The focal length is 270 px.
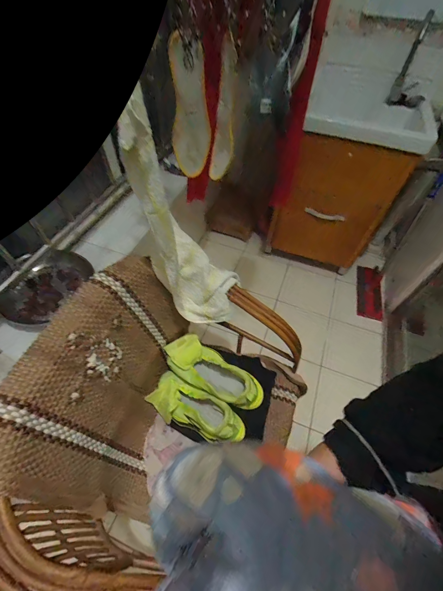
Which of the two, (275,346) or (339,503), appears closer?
(339,503)

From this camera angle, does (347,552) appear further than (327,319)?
No

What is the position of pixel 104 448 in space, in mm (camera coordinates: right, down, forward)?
(-261, 339, 596)

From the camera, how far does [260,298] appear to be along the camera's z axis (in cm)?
166.9

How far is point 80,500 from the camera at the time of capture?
0.507 metres

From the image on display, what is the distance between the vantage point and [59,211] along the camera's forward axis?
90.5cm

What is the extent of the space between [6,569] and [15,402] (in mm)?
209

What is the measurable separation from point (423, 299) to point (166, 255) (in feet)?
4.699

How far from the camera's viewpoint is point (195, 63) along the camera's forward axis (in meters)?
0.506

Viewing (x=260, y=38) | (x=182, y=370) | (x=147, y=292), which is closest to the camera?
(x=260, y=38)

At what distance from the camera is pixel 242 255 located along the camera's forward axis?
6.524 feet

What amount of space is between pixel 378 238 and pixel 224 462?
8.225 feet

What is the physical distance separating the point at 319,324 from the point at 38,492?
1.518 metres

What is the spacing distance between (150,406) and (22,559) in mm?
410

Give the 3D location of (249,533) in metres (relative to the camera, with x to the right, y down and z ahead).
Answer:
(0.018, 0.150, 0.170)

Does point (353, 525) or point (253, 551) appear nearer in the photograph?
point (253, 551)

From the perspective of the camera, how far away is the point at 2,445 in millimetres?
401

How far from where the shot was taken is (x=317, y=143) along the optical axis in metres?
1.247

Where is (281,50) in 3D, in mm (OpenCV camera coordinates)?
(93, -379, 416)

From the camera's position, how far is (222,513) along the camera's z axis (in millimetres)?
175

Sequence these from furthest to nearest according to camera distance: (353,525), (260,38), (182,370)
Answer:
(182,370) → (260,38) → (353,525)

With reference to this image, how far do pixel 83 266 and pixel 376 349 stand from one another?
62.01 inches

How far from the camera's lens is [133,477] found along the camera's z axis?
26.76 inches
